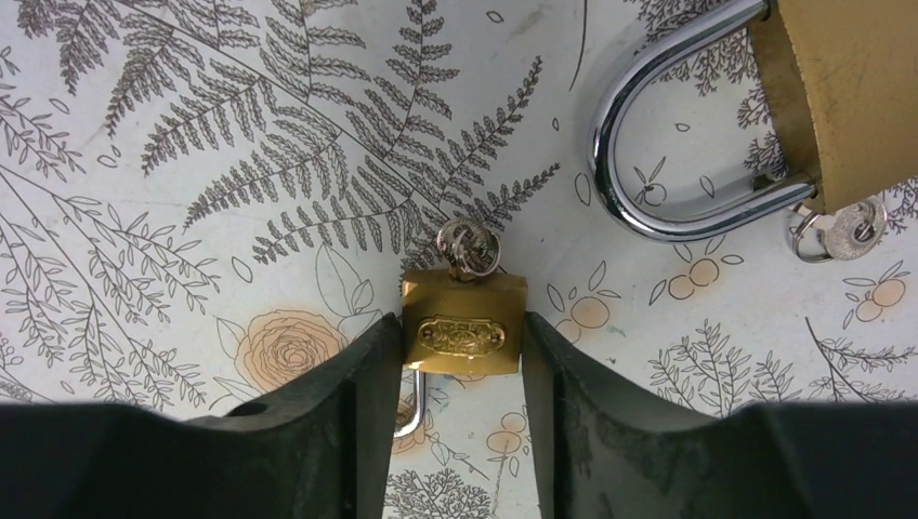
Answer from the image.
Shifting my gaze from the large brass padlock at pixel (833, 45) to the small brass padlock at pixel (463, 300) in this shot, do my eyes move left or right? left
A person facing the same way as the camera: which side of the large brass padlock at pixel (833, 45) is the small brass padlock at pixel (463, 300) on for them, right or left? left
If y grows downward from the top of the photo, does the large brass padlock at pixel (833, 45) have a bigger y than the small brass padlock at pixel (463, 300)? no
